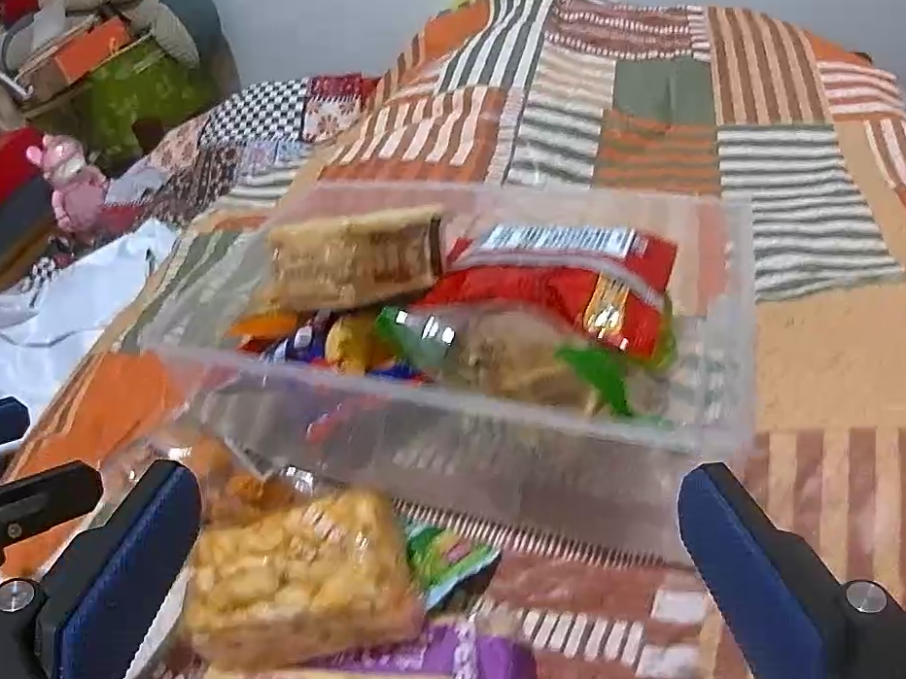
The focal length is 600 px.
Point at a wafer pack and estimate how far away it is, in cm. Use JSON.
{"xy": [351, 255], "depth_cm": 24.5}
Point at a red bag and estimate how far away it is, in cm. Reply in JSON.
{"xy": [571, 275], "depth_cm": 24.0}
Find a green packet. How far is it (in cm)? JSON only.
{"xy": [448, 553], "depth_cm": 20.6}
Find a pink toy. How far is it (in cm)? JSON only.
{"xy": [68, 178], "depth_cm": 95.1}
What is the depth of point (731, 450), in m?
0.15
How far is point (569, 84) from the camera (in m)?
0.57
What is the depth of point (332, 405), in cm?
21.5
